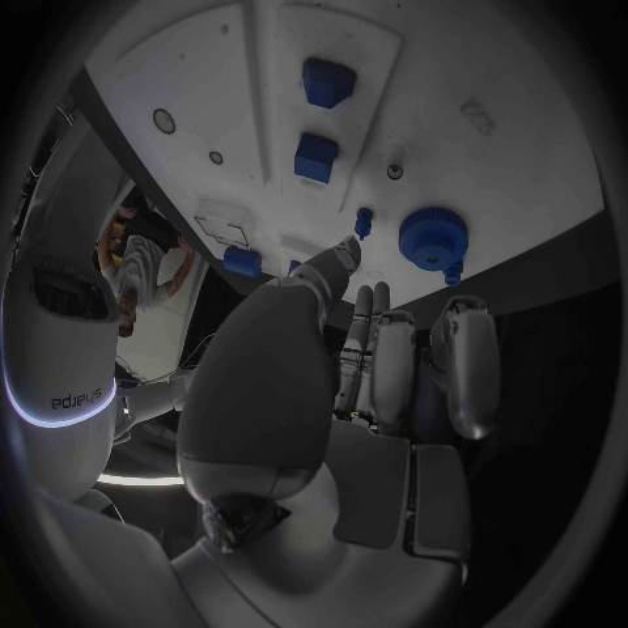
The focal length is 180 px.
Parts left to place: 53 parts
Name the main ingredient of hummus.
Chickpeas
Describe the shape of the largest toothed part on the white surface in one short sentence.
It is round with small teeth around its edge.
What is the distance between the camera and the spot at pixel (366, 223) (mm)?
~137 millimetres
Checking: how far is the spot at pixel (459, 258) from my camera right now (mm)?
~128 millimetres
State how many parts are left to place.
53 parts
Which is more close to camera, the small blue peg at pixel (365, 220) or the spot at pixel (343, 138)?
The spot at pixel (343, 138)
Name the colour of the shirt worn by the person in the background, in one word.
White
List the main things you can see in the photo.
Robot hand, blue parts, white surface, person
